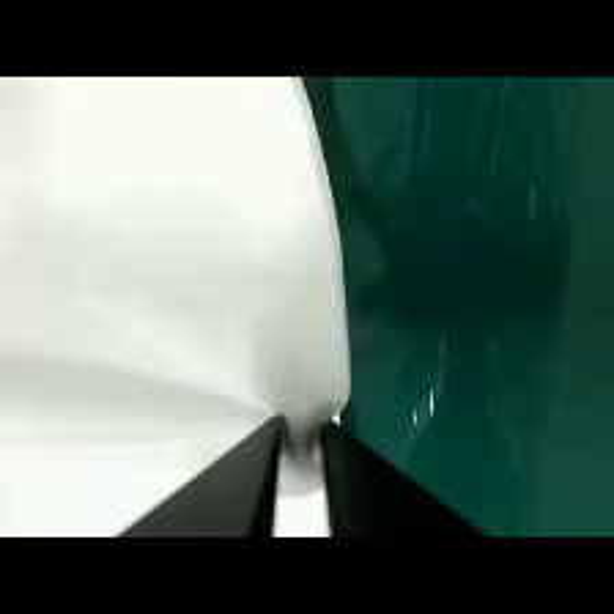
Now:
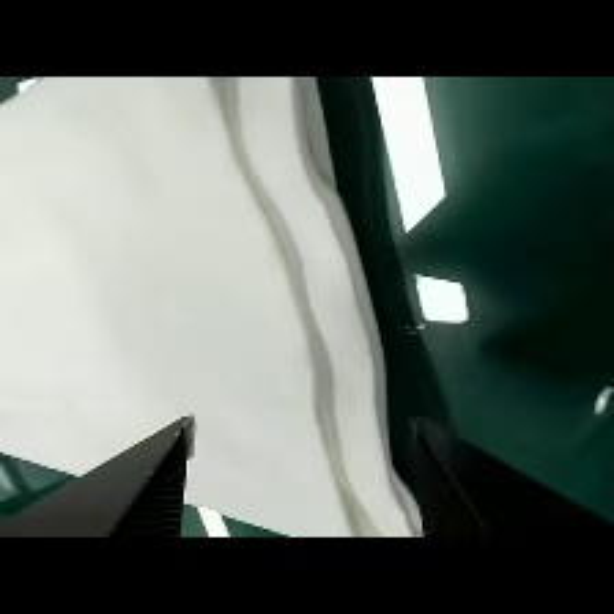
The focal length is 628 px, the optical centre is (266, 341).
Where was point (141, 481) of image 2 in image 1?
on the gripper
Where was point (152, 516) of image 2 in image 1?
on the gripper
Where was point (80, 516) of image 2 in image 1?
on the gripper
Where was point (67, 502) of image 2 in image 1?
on the gripper
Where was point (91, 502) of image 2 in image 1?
on the gripper
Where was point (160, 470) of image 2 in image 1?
on the gripper
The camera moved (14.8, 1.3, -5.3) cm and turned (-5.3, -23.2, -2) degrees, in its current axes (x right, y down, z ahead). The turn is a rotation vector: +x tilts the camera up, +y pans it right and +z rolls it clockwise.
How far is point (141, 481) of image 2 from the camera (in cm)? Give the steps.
Match in image 1: it moves with the camera, so can't triangulate
Depth ~ 12.7 cm
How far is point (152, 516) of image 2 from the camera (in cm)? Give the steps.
Match in image 1: it moves with the camera, so can't triangulate
Depth ~ 13.7 cm
